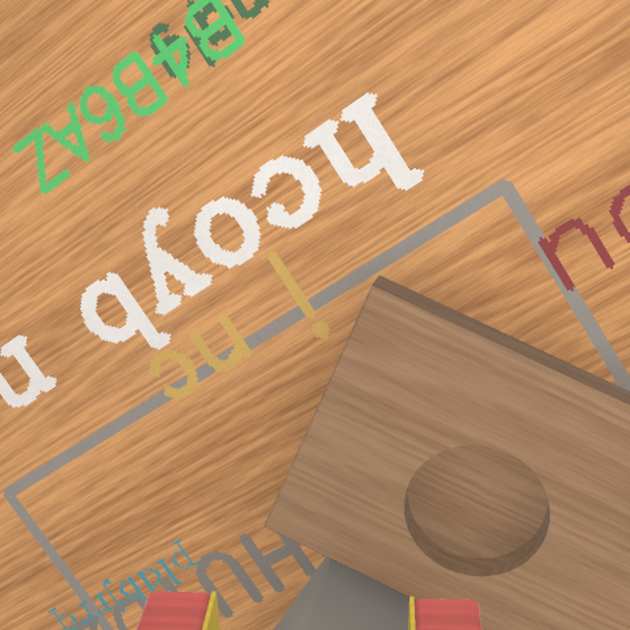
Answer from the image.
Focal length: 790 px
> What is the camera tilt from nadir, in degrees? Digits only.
19
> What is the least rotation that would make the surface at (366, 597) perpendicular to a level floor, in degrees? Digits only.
0
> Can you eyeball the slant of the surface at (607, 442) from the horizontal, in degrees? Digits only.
0
